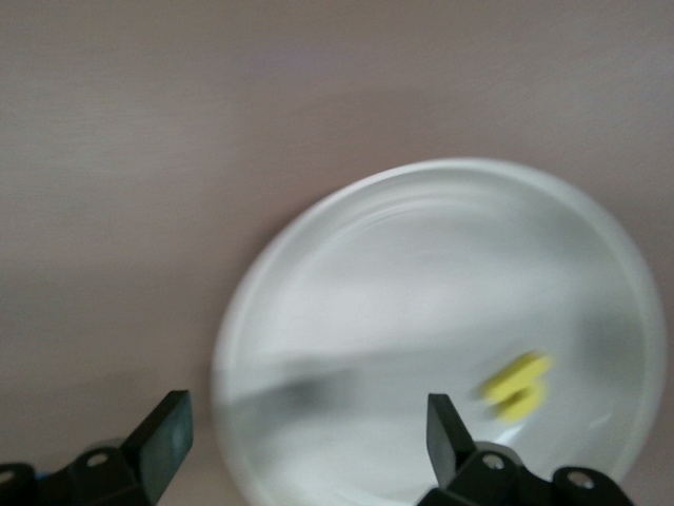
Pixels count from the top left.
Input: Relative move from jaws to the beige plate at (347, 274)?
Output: The move that takes the tool tip to the beige plate at (347, 274), in its own frame, is 1.4 cm right, 4.7 cm up and 3.1 cm forward.
